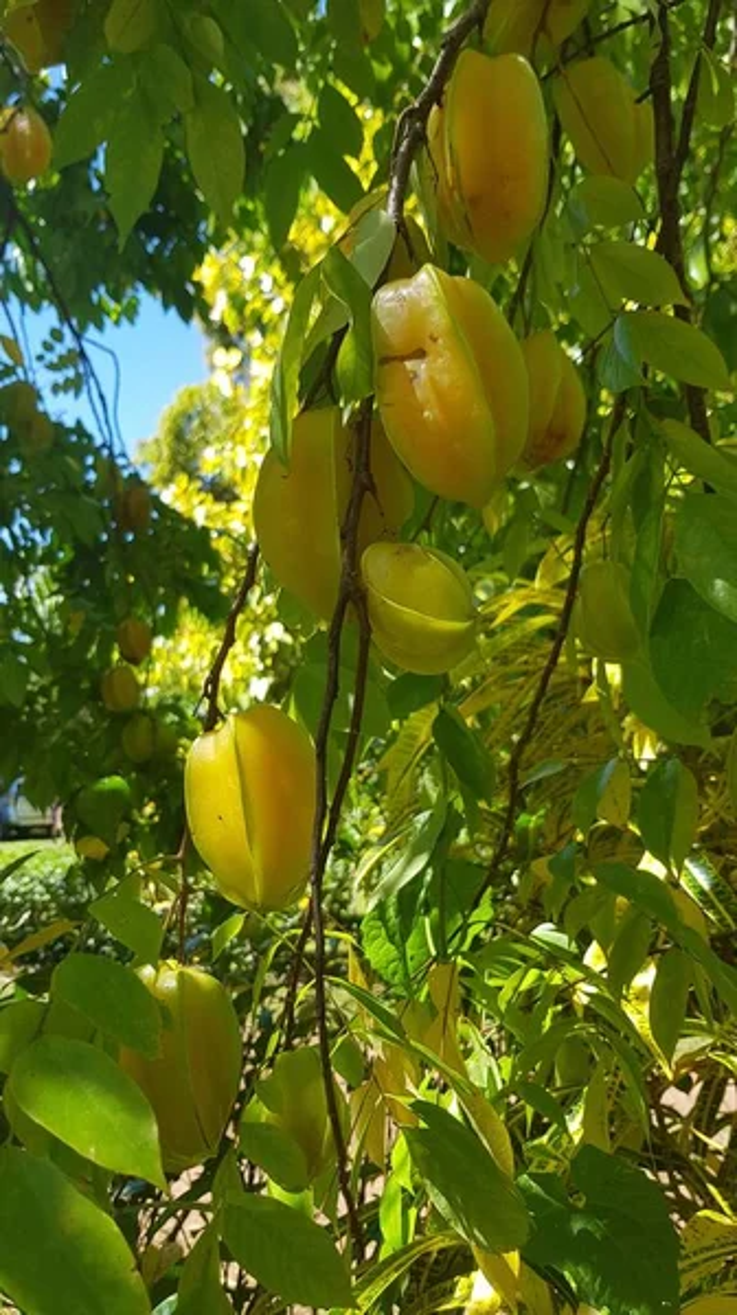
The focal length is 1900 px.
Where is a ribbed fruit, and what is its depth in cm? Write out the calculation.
Location: (448, 384)
Edges: (422, 268), (479, 505)
Size in the image = sqrt((479 - 422)^2 + (505 - 268)^2) = 244 px
Real size: about 9.5 cm
Distance from the camera = focal length * real size / size in the image = 1900 * 9.5 / 244 = 74.0 cm
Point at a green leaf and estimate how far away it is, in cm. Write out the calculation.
Location: (292, 364)
Edges: (279, 459), (314, 266)
Size in the image = sqrt((314 - 279)^2 + (459 - 266)^2) = 196 px
Real size: about 7.7 cm
Distance from the camera = focal length * real size / size in the image = 1900 * 7.7 / 196 = 74.6 cm
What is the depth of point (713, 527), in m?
0.797
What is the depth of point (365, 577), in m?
0.751
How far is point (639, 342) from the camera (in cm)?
85.4
